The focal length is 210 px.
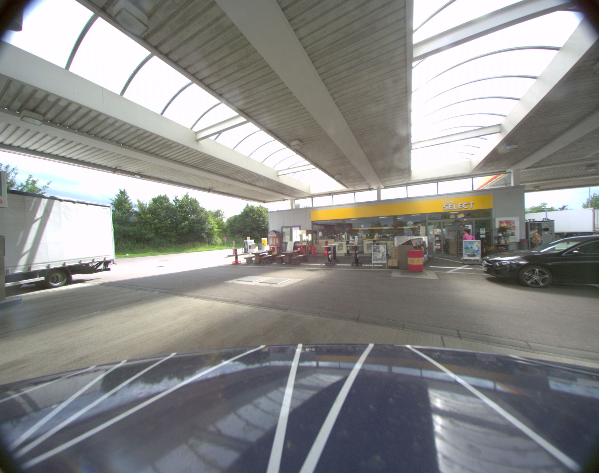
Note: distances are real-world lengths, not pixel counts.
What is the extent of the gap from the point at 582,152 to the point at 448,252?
7913mm

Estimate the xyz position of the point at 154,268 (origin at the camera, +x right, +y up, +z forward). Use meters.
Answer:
(-11.06, -2.24, 15.97)

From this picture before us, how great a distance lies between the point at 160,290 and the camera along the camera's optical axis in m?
7.59

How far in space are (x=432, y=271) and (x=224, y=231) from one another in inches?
1443

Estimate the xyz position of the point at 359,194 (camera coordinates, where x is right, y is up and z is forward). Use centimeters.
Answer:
(438, 334, 1569)

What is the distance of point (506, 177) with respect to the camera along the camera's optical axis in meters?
13.3

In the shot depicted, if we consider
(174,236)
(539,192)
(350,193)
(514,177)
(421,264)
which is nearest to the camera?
(421,264)

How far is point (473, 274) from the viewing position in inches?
336

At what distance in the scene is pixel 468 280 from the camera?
7.63m

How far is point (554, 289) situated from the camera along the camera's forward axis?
6.20 m

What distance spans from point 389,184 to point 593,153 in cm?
845

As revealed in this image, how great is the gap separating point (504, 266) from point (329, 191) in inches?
444

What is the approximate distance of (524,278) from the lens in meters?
6.05

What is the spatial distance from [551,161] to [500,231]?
3.83 meters

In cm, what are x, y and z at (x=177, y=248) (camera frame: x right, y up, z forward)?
(-1743, -137, 2974)

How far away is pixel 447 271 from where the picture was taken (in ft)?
30.3

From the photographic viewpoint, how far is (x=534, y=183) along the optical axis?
48.3ft

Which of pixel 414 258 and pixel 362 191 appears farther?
pixel 362 191

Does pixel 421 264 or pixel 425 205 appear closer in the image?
pixel 421 264

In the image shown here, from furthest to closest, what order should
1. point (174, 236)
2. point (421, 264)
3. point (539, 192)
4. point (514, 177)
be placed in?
point (174, 236) → point (539, 192) → point (514, 177) → point (421, 264)

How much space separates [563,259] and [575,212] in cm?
3478

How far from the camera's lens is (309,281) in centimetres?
856
